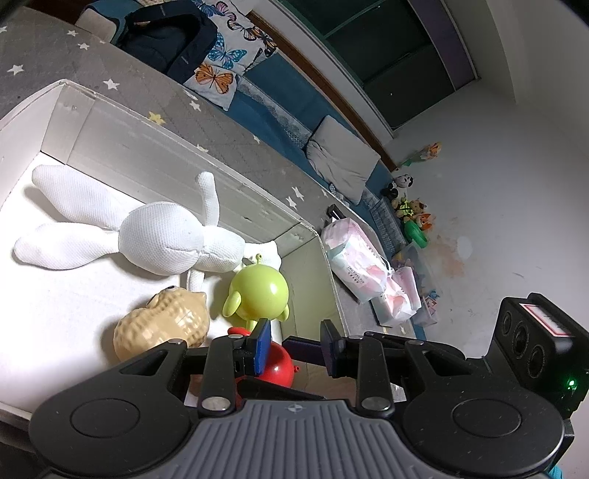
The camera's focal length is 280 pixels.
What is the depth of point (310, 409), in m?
0.06
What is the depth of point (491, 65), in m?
1.74
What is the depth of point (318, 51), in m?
1.80
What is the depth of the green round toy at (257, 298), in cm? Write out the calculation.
Real span ≈ 4.7 cm
Edge pixels: (241, 317), (281, 274)
Span in pixels = √((281 − 241)² + (317 − 274)²) = 59 px
Distance = focal length × real span ÷ span in pixels = 280 × 4.7 ÷ 59 = 22.3 cm
